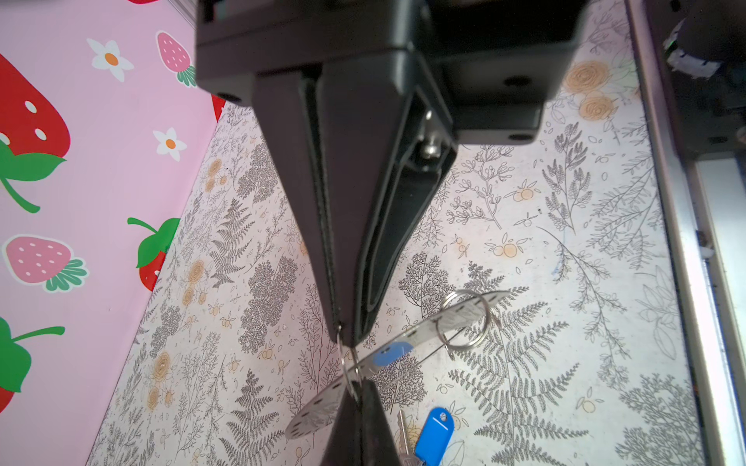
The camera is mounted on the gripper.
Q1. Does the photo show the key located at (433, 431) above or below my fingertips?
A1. below

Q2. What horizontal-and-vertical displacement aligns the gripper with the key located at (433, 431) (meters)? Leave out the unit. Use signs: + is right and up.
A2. 0.065, -0.152

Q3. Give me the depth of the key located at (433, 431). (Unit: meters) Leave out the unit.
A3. 0.229

